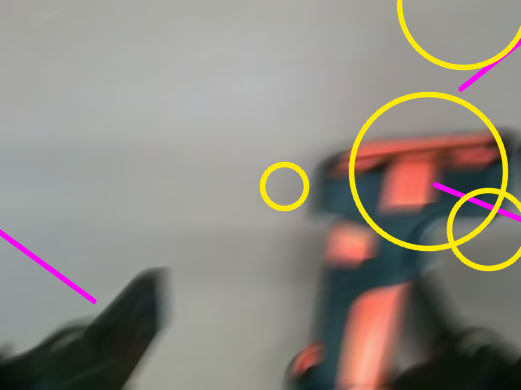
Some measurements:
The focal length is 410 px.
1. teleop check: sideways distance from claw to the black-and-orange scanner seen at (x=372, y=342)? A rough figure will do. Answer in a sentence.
The lateral move that lines the hand up with the black-and-orange scanner seen at (x=372, y=342) is 4 centimeters to the right.
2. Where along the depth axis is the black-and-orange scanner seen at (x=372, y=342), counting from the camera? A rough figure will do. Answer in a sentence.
The black-and-orange scanner seen at (x=372, y=342) sits 23 centimeters from the camera.
